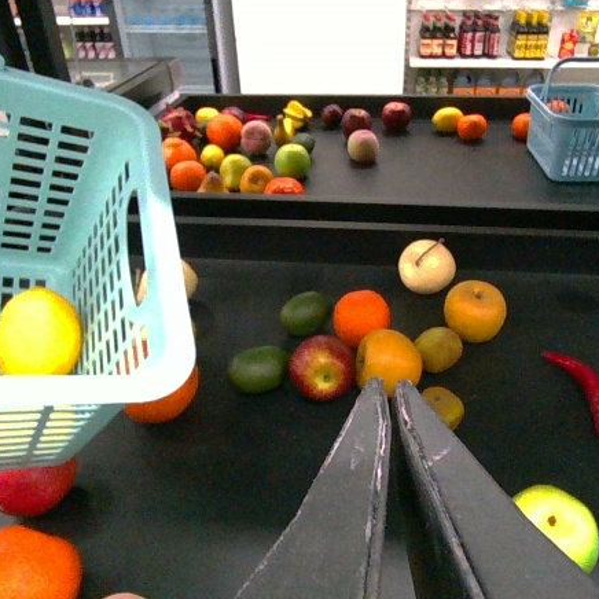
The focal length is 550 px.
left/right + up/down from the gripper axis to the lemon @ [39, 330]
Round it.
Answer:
25cm to the left, then 19cm down
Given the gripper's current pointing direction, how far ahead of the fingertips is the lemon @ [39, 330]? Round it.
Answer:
28cm
